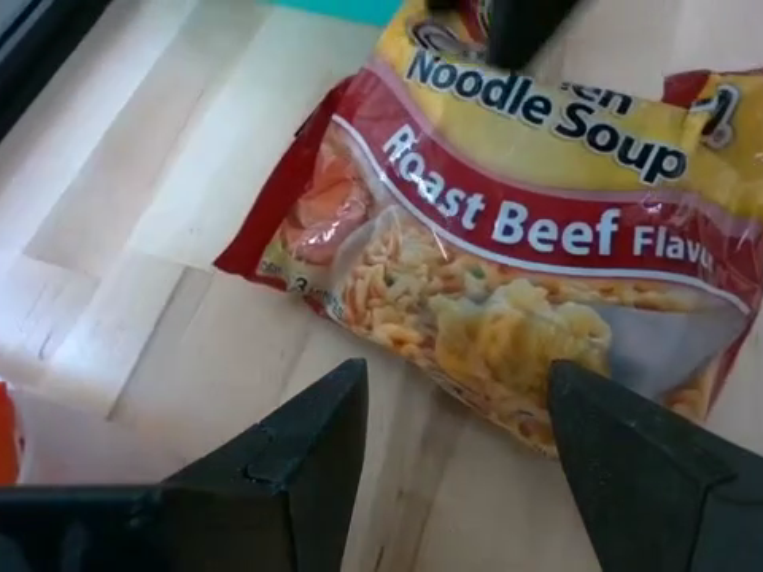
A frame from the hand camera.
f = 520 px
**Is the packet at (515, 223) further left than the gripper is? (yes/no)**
no

